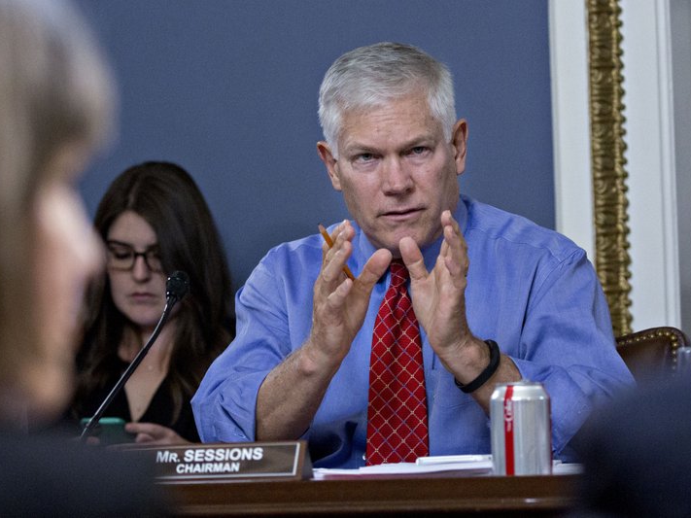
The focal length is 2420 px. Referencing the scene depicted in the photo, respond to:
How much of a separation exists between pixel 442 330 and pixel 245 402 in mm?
490

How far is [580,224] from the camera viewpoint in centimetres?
607

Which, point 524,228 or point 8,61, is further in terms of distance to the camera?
point 524,228

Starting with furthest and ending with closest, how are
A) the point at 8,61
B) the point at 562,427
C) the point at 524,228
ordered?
the point at 524,228 > the point at 562,427 > the point at 8,61

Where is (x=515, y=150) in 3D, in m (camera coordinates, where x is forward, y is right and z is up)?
(6.20, 0.44, 0.28)

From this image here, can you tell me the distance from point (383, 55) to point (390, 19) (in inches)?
60.0

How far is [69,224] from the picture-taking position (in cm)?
130

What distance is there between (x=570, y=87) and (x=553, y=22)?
0.17m

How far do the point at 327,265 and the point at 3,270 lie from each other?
123 inches

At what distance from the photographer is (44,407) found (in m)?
1.28

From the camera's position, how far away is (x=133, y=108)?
251 inches

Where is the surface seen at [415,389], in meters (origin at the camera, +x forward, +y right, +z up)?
(4.46, 0.13, -0.24)

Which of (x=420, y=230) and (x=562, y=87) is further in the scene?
(x=562, y=87)

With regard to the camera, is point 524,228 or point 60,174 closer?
point 60,174

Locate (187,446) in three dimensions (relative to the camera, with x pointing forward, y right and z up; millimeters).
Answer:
(3165, -207, -246)

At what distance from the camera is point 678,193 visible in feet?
20.0

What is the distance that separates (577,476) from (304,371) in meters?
3.00

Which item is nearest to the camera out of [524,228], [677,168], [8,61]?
[8,61]

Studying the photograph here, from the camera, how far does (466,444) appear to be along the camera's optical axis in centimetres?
446

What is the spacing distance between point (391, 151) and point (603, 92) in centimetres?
139

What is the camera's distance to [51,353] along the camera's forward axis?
127 centimetres

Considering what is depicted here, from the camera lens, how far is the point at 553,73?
6151mm

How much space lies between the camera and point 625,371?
14.4 ft
